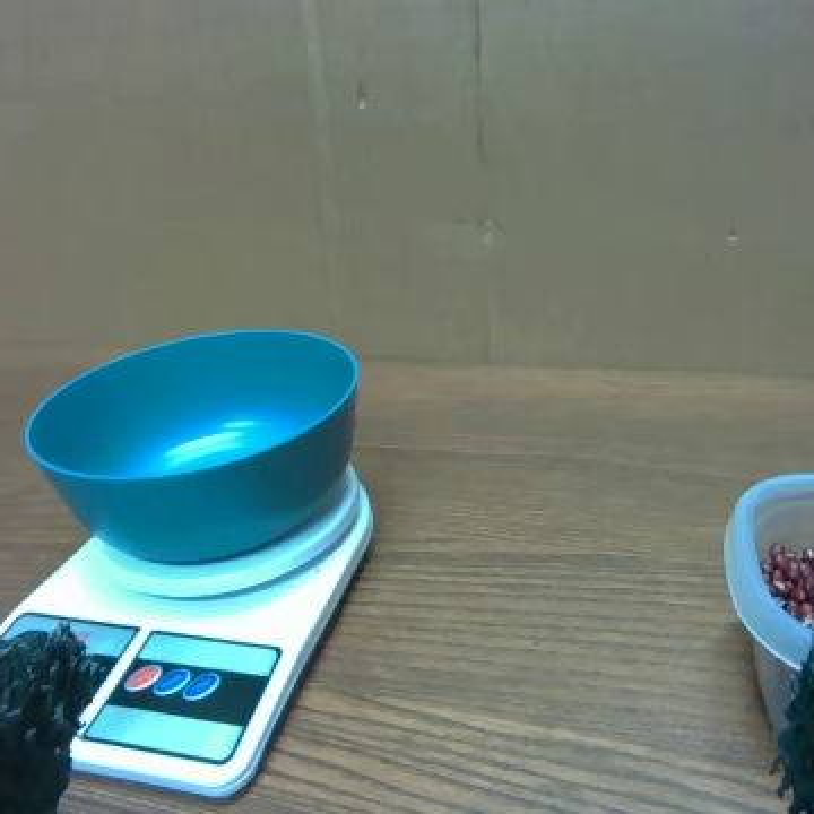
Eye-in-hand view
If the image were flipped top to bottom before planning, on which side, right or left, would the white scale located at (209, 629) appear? left
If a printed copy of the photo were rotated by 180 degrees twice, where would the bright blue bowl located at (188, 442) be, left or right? left
